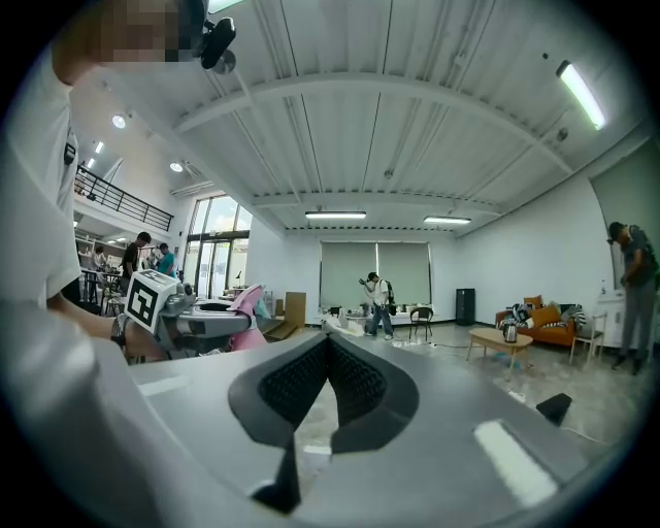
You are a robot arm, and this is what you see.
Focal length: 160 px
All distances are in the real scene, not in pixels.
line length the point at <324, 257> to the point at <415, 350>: 3.42 meters
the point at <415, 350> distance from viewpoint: 2.48 meters
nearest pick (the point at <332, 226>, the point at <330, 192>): The point at <330, 192>
